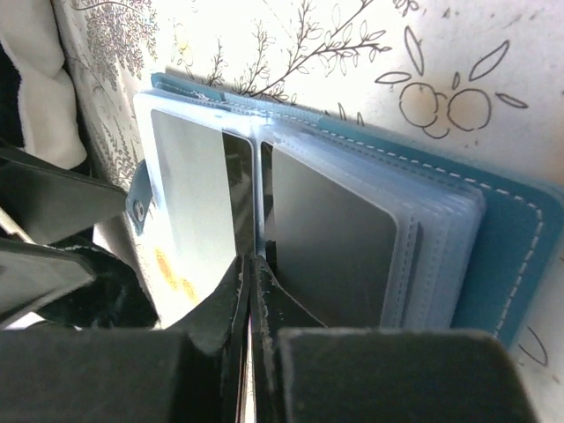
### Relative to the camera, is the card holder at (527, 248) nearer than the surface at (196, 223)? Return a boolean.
true

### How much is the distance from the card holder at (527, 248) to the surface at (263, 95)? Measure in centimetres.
8.3 centimetres

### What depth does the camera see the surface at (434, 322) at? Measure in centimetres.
8.7 centimetres

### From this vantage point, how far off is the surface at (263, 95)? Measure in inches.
4.8 inches

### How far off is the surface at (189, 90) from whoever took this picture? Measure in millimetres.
155 millimetres

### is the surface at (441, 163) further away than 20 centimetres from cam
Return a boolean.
false

